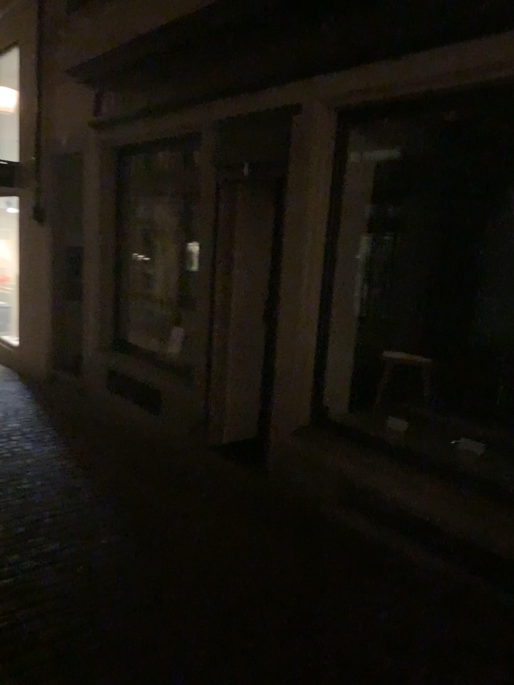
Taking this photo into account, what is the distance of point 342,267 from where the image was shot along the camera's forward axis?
3779 millimetres

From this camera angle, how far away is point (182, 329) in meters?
4.77

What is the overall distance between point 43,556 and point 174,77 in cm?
364

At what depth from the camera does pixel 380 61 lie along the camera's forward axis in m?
3.04

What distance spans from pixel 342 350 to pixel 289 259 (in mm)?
755

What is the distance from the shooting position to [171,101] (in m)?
4.69

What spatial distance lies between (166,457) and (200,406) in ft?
1.58

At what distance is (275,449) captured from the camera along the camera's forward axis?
3.86 m

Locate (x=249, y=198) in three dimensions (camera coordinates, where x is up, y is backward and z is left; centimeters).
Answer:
(107, -447, 5)

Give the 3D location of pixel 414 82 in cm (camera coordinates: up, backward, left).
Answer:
(128, -290, -81)

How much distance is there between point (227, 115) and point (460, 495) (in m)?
2.85

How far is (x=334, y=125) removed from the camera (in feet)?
11.5

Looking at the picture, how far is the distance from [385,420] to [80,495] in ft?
6.87

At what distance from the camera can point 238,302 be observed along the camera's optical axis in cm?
461

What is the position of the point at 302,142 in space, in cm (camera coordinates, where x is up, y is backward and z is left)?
(119, -353, -29)

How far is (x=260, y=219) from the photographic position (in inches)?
180

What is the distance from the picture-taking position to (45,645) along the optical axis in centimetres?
229

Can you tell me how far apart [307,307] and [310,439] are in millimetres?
837
